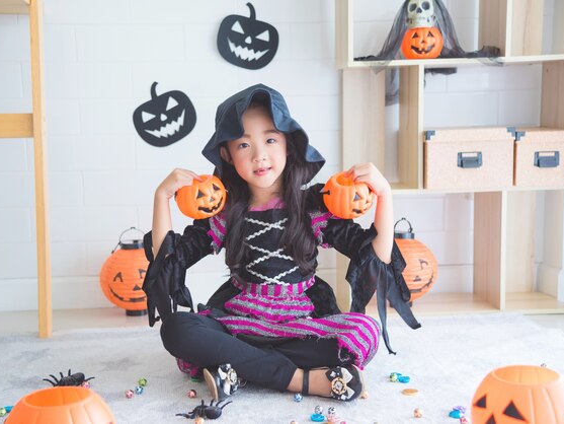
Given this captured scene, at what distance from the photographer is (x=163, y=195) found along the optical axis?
2143 mm

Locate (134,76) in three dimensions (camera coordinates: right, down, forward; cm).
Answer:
(-57, -52, 300)

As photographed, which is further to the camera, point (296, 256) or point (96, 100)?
point (96, 100)

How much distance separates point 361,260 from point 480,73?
4.23 ft

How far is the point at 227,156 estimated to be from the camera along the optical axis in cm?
222

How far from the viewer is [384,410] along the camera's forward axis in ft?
6.33

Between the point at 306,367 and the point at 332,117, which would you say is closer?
the point at 306,367

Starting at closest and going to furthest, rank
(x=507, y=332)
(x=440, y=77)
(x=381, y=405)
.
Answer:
1. (x=381, y=405)
2. (x=507, y=332)
3. (x=440, y=77)

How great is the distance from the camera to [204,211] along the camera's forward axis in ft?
6.89

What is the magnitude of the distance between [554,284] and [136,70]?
1846mm

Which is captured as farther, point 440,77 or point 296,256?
point 440,77

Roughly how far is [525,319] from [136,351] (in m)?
1.37

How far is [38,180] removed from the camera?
2.60 meters

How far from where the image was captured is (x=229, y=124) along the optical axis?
82.1 inches

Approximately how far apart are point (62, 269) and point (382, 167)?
4.35ft

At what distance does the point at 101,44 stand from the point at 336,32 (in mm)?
895

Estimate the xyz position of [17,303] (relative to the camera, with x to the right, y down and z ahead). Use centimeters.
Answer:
(-104, 36, 307)

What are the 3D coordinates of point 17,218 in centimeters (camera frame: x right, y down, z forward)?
(-103, 3, 305)

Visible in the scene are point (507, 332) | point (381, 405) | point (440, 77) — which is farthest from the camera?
point (440, 77)

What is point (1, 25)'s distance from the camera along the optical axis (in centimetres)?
292

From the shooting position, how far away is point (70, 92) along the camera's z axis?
118 inches

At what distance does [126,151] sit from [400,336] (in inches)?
49.8

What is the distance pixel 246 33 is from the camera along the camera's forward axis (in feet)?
9.86
